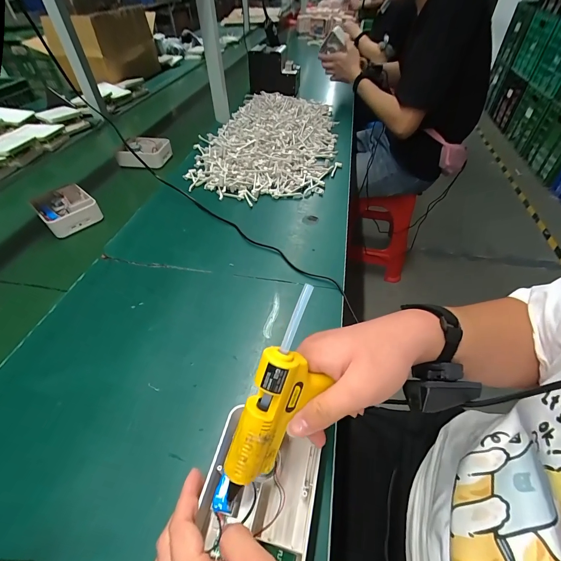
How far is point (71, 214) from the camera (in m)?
0.613
